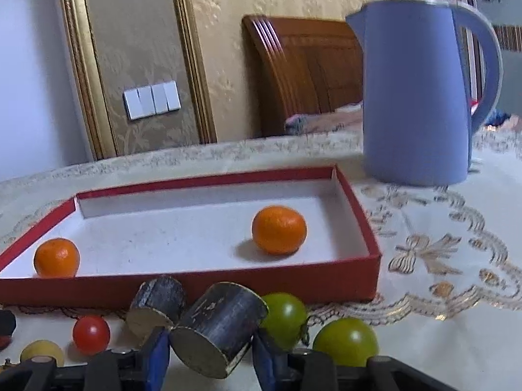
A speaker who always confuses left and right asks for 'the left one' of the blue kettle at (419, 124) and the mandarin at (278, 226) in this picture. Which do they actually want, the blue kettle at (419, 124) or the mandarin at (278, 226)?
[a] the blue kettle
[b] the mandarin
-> a
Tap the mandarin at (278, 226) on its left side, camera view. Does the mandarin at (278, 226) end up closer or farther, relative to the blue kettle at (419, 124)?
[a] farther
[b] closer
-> b
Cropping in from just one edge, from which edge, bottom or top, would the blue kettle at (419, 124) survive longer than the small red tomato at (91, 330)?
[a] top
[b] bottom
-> b
